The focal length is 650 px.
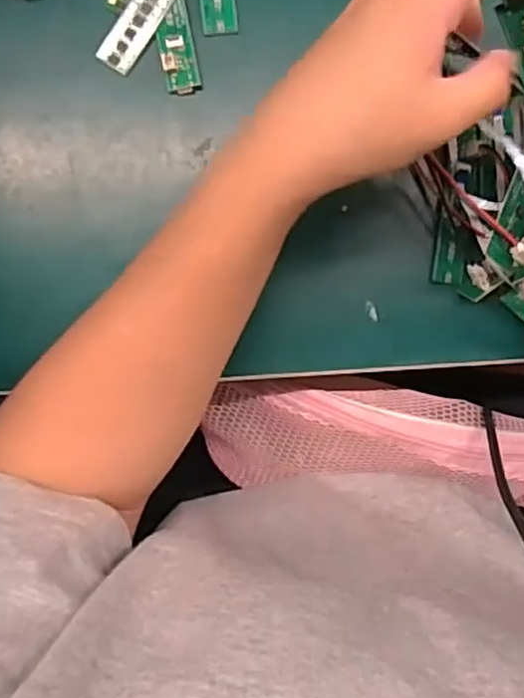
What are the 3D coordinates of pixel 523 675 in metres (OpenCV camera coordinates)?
(0.099, 0.122, 0.245)

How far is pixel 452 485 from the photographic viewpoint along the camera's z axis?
37.8cm

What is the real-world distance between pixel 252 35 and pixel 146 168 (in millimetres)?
88

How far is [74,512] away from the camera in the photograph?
278 mm

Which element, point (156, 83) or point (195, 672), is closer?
point (195, 672)

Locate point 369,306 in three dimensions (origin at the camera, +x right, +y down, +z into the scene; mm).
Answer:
(57, -23, 337)

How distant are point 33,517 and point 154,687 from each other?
85 mm

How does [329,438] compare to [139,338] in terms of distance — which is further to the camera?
[329,438]

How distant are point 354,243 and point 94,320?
0.14 metres

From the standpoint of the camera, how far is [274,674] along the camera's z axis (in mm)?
225

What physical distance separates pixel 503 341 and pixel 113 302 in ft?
0.64

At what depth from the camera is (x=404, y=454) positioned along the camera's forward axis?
0.38 metres

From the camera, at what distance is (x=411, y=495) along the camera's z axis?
0.38 meters

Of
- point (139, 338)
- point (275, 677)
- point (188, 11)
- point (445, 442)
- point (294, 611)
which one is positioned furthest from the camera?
point (445, 442)

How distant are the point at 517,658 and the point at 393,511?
0.12 metres

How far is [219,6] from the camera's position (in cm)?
32.6

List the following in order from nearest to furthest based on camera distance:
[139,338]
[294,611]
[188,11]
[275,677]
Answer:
[275,677] < [294,611] < [139,338] < [188,11]

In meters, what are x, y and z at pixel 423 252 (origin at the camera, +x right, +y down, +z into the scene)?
(0.085, -0.051, 0.333)

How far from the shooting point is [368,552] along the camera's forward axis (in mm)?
317

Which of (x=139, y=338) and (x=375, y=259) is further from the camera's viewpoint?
(x=375, y=259)

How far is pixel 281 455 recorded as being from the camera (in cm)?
41.0

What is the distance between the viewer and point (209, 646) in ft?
0.77

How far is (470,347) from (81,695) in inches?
8.98
